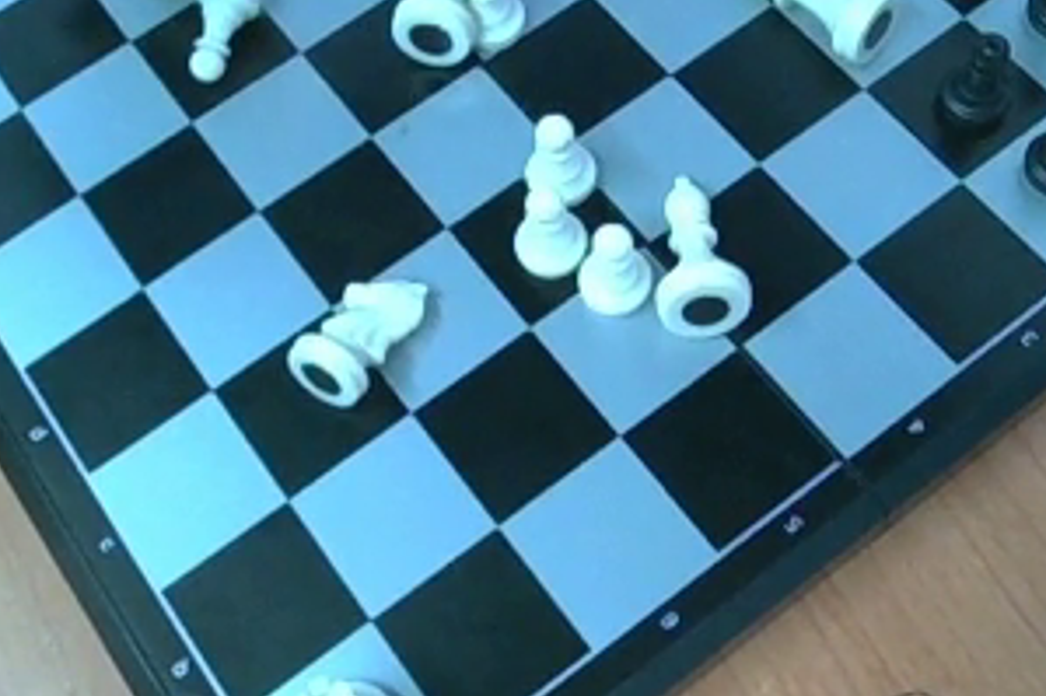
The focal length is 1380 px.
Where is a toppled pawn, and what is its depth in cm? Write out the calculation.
Pixel: (334, 358)
Edge pixels: (306, 390), (413, 284)
Apparent size = sqrt((413 - 306)^2 + (390 - 284)^2) = 151 px
Real size: about 3.2 cm
Depth = focal length * real size / apparent size = 1380 * 3.2 / 151 = 29.2 cm
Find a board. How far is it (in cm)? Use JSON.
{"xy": [568, 498], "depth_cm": 28.1}
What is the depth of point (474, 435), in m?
0.29
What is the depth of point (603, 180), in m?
0.31
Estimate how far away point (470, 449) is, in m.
0.29
